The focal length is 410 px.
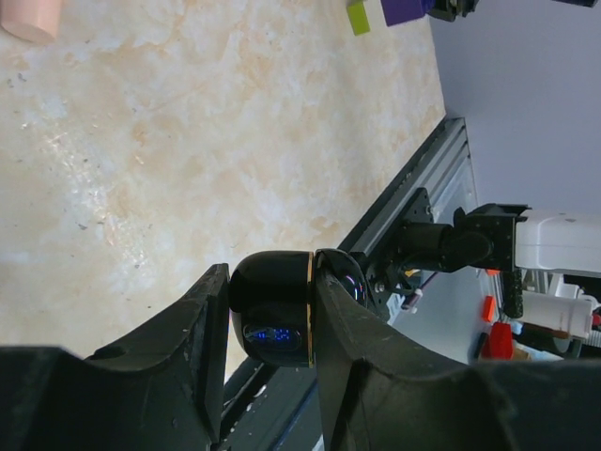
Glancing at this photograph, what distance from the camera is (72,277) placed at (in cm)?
23.5

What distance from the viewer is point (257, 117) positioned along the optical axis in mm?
349

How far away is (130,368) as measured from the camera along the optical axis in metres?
0.059

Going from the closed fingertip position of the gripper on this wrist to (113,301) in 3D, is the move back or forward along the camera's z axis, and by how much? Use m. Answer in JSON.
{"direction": "forward", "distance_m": 0.107}

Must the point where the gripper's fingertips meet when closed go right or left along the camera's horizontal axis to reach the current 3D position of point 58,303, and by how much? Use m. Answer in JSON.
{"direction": "left", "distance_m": 0.132}

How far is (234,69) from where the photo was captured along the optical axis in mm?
325

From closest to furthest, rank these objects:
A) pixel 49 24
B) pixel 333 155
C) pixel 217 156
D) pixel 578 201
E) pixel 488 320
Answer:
pixel 49 24 → pixel 217 156 → pixel 333 155 → pixel 578 201 → pixel 488 320

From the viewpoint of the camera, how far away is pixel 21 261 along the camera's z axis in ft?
0.697

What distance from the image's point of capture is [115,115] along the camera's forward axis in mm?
251

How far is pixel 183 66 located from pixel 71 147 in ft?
0.338

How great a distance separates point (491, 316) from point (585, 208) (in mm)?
308

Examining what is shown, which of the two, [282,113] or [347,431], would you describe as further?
[282,113]

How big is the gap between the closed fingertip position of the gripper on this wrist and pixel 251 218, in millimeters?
206

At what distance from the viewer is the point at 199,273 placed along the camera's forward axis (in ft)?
1.017

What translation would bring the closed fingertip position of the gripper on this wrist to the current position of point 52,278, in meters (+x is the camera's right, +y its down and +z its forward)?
(-0.134, 0.012, 0.077)

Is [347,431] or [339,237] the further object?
[339,237]

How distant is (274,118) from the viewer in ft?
1.202

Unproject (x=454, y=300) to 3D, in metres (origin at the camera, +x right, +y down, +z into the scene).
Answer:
(0.273, 0.134, 0.748)

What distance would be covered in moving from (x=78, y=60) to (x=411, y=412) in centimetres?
26.2

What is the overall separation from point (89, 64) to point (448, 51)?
1.983ft

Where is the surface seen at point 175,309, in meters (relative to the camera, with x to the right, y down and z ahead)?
(-0.032, 0.021, 0.100)

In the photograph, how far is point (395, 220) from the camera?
1.800 feet

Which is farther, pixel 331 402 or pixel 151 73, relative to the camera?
pixel 151 73

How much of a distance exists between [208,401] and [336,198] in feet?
1.175

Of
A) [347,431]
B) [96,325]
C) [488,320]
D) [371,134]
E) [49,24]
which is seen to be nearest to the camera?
[347,431]

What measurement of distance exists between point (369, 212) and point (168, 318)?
1.420 ft

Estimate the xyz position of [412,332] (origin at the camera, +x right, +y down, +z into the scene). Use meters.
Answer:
(0.166, 0.159, 0.619)
